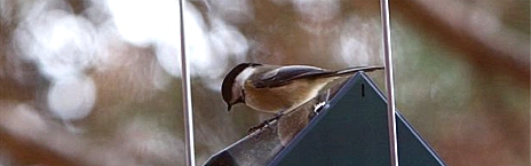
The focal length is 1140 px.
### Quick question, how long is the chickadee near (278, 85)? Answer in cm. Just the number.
12.3

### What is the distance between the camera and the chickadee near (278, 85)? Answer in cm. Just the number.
85.6

